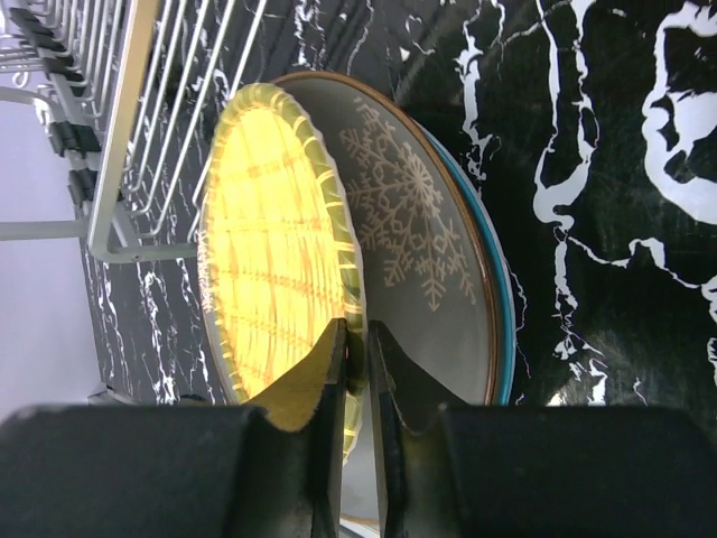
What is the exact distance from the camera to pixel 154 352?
1.579 ft

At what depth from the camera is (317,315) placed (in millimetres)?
193

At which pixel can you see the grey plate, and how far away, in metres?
(415, 223), 0.170 metres

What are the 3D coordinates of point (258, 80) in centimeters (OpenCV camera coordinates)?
(-6.9, -12.8, 28.8)

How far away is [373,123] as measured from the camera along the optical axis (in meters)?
0.170

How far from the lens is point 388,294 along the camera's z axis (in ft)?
0.610

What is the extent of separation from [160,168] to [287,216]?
10.05 inches

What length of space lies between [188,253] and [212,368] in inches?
4.47

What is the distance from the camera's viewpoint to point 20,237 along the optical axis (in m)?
0.267

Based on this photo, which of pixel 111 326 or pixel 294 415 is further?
pixel 111 326

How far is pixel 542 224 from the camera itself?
0.570ft

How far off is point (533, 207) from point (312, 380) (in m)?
0.125

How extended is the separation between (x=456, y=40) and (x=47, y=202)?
719mm

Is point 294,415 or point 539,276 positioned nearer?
point 294,415

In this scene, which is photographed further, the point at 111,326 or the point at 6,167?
the point at 6,167

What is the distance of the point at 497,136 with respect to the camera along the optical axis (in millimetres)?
181

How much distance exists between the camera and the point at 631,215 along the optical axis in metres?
0.152

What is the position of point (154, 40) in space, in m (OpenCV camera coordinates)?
(-0.184, -0.205, 0.383)
